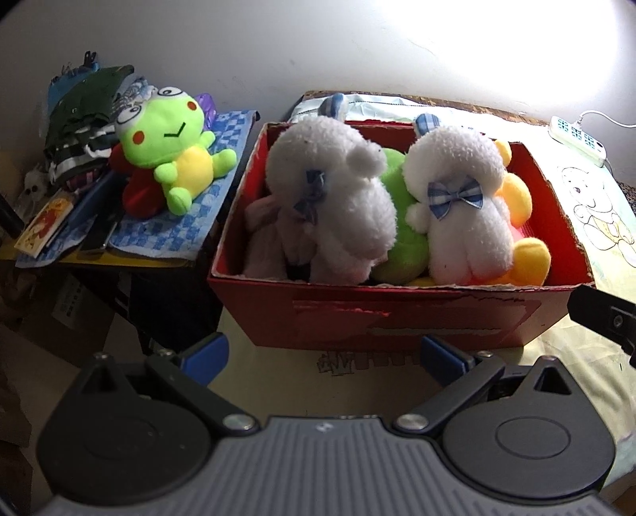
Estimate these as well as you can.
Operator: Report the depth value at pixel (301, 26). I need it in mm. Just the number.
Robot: 492
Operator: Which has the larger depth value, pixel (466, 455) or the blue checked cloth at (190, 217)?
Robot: blue checked cloth at (190, 217)
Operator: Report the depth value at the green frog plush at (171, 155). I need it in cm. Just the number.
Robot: 36.0
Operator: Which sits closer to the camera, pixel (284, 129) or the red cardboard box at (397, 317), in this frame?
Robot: red cardboard box at (397, 317)
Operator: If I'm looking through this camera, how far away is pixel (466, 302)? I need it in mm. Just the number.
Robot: 179
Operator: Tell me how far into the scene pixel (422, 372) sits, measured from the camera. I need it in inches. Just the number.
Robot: 10.5
